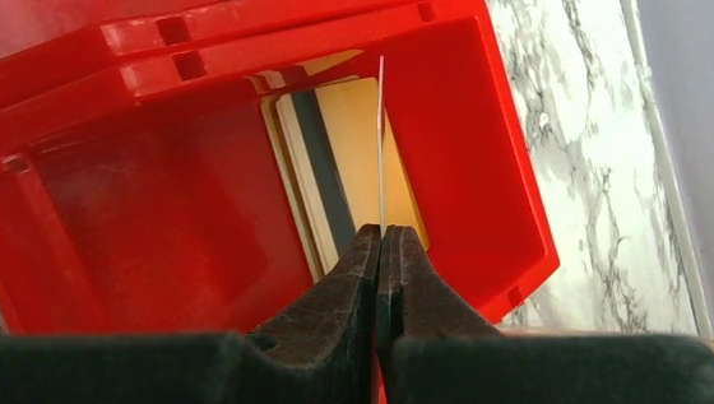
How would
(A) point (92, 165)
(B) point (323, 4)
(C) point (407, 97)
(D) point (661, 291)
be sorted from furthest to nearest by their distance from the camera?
(D) point (661, 291), (C) point (407, 97), (A) point (92, 165), (B) point (323, 4)

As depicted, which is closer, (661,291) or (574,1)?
(574,1)

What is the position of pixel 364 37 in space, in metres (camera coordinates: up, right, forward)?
(0.053, 0.002, 0.176)

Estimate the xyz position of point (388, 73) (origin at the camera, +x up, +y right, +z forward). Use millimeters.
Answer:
(61, 15, 256)

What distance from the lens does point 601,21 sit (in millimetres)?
410

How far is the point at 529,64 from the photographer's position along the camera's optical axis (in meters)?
0.353

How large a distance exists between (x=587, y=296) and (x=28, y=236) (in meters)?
0.331

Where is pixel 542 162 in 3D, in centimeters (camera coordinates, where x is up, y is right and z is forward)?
(2.6, 12.2, 35.3)

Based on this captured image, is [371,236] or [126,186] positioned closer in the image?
[371,236]

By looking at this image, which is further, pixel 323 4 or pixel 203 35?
pixel 323 4

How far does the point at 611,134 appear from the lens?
405mm

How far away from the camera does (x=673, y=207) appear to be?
1.498 ft

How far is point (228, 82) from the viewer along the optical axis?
15.3 centimetres

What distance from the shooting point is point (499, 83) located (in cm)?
21.4

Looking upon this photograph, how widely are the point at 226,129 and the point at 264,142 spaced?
1.7 centimetres

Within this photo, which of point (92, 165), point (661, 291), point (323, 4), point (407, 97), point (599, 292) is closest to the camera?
point (323, 4)

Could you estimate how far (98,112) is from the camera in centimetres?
13.8

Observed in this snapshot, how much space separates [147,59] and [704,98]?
0.458 m

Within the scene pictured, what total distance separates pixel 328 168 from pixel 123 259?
0.291ft

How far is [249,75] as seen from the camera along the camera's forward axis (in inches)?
6.12

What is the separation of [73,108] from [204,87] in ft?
0.101

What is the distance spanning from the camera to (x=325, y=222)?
247 mm

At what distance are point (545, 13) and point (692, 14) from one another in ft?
0.521
